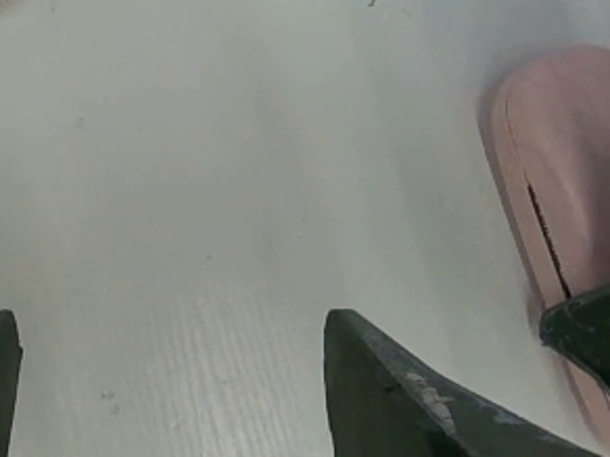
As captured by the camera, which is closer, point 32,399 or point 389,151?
point 32,399

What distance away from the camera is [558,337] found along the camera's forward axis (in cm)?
30.2

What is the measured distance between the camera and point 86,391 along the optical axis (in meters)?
0.256

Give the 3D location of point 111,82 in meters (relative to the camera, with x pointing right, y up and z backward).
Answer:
(-0.066, 0.050, -0.272)

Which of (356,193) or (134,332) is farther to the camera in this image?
(356,193)

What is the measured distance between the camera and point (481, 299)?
31.4 centimetres

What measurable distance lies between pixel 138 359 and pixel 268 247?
59mm

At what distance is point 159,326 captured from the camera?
0.878 ft

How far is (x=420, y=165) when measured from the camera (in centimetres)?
31.1

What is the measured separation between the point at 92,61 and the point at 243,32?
0.056 metres

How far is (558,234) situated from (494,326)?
0.042m

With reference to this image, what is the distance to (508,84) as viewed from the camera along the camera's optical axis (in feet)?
1.083

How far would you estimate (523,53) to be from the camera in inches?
13.19

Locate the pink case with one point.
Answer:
(585, 163)

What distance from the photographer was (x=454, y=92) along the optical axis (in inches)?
12.64

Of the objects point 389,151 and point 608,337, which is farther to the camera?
point 389,151

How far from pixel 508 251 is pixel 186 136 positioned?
0.130 m

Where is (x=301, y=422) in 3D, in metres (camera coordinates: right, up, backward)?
(-0.002, -0.066, -0.282)
